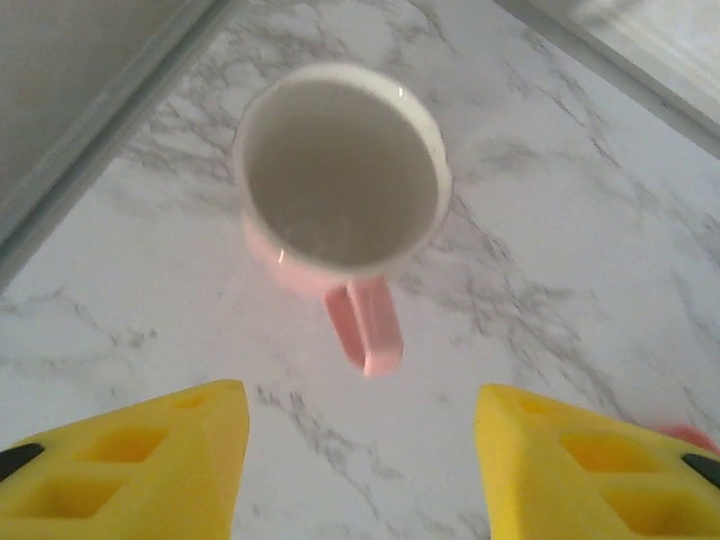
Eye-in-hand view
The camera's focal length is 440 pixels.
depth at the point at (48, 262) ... 23.6 centimetres
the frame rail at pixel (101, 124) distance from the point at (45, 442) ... 24.7 centimetres
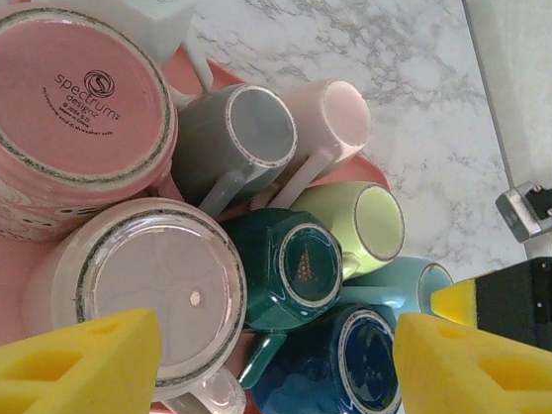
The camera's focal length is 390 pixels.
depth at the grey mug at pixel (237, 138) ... 21.6 centimetres
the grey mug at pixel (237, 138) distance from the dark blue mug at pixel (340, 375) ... 15.7 centimetres
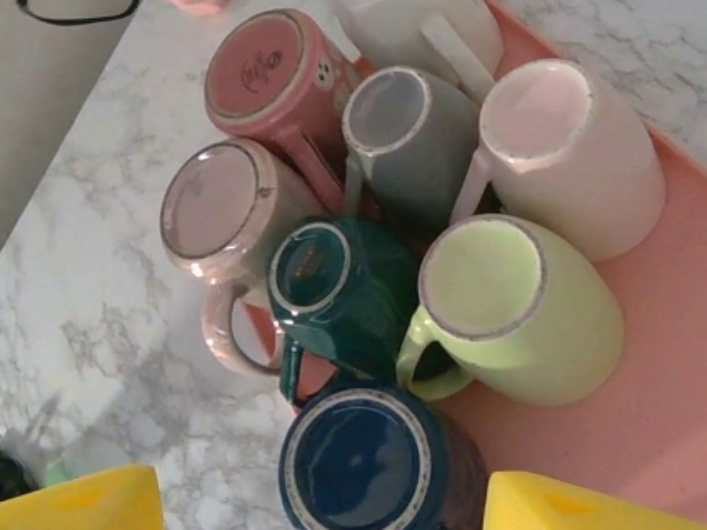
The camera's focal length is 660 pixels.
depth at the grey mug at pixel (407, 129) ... 33.3 centimetres
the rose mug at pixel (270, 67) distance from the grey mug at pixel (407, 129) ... 10.2 centimetres
